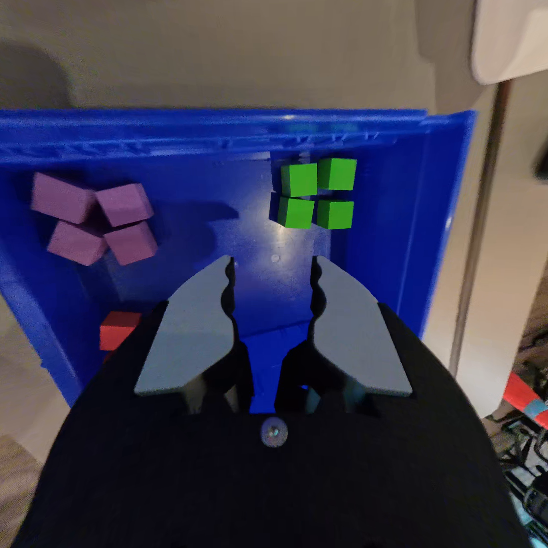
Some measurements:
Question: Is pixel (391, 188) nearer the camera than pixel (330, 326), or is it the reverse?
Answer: Pixel (330, 326).

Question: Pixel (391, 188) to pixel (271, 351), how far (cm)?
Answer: Approx. 19.2cm.

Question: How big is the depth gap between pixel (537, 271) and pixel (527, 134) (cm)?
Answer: Approx. 11.1cm.

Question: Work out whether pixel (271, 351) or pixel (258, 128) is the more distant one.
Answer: Pixel (271, 351).

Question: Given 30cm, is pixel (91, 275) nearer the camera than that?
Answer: Yes.

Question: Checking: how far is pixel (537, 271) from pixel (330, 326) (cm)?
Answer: Approx. 52.2cm.

